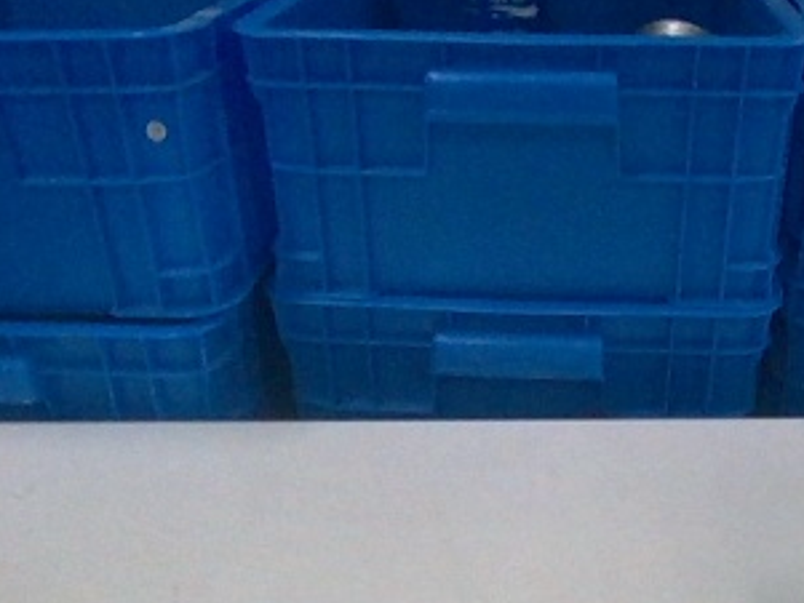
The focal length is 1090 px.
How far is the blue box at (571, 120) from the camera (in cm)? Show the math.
Physical span ≈ 28.8 cm
Opposite edges: (265, 120), (789, 120)
Span in the image = 789 − 265 = 524 px
Depth = focal length × physical span ÷ span in the image = 1090 × 28.8 ÷ 524 = 59.9 cm
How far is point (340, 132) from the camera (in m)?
0.60
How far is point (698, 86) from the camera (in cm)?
57.9
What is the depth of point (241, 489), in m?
0.56
